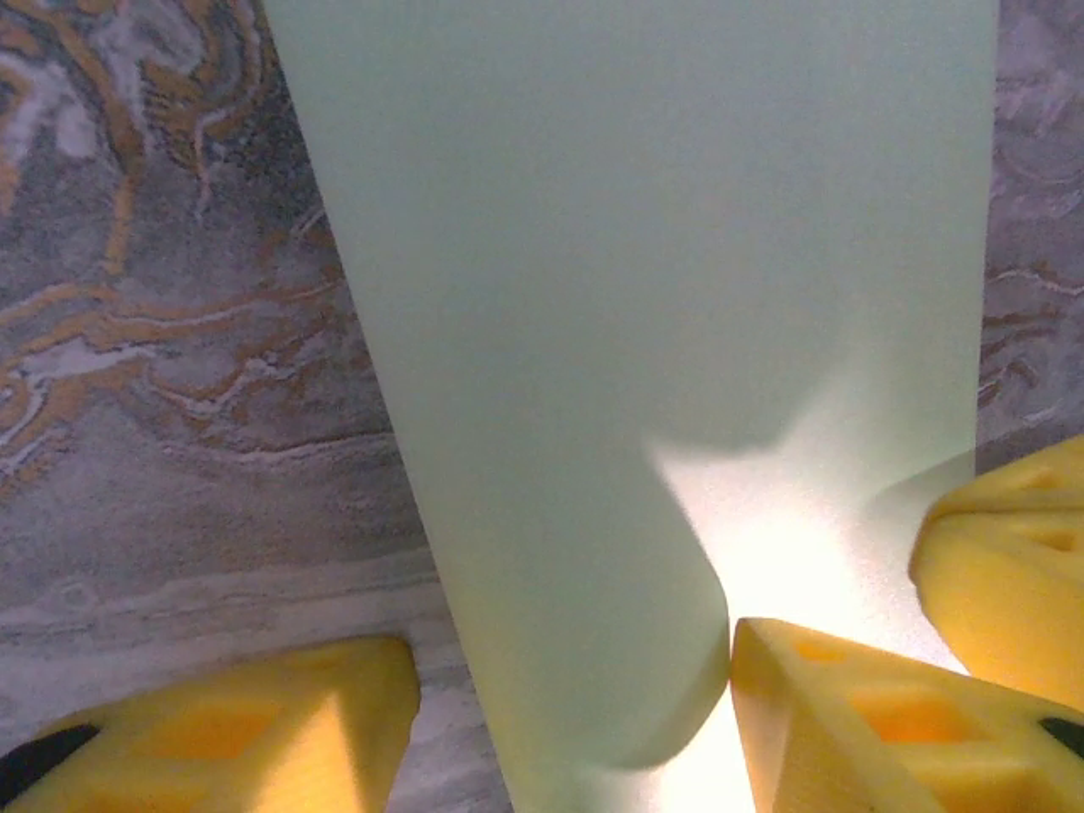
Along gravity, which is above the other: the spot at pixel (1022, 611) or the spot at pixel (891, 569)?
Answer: spot at pixel (1022, 611)
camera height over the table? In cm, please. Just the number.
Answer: 7.6
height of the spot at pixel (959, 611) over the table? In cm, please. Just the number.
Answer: 2.3
